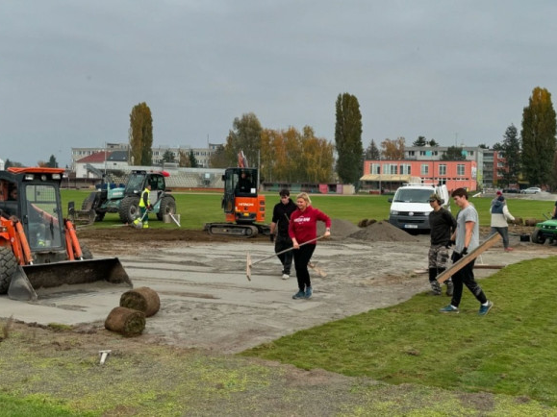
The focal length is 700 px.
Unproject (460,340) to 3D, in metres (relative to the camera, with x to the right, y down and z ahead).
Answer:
(2.26, 1.64, 8.64)

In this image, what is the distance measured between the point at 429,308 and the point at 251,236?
13.9 metres

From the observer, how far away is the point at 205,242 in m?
22.2

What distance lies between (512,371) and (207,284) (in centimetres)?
691

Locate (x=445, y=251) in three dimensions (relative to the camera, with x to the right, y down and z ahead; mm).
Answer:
(2888, 739, 12021)

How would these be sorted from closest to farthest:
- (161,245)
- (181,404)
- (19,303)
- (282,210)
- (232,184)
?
1. (181,404)
2. (19,303)
3. (282,210)
4. (161,245)
5. (232,184)

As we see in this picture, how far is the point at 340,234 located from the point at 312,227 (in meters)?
13.5

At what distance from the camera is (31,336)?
27.3ft

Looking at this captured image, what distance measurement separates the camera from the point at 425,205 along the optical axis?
25638 millimetres

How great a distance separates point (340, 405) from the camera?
599 cm

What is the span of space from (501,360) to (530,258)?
38.0ft

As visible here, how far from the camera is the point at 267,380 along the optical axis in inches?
264

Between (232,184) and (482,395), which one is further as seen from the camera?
(232,184)

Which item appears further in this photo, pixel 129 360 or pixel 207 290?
pixel 207 290

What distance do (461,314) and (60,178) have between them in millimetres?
7380

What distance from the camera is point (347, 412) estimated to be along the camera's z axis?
5.82m

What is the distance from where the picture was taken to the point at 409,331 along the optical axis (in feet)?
29.9

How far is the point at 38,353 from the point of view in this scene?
757cm

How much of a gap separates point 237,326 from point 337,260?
8.50 m

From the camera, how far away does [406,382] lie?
6722 millimetres

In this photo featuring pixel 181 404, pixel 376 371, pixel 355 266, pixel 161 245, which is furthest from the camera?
pixel 161 245

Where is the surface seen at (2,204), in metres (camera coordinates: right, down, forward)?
(-4.83, -0.08, 12.22)

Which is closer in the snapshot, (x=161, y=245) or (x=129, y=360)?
(x=129, y=360)
